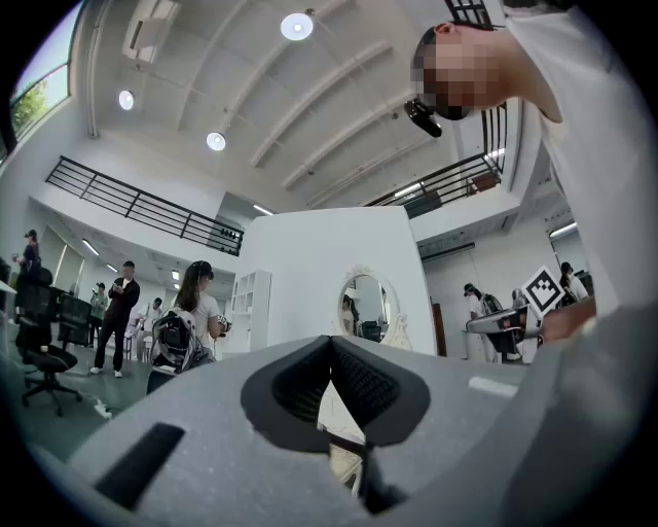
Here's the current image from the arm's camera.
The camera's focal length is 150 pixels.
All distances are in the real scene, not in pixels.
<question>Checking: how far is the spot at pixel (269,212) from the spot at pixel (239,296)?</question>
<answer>3.90 meters.</answer>
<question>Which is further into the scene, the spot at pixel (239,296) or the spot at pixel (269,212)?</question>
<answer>The spot at pixel (269,212).</answer>
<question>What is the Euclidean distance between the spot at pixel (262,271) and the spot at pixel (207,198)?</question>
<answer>3.61 meters.</answer>
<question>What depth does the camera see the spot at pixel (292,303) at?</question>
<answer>1.78 meters.</answer>
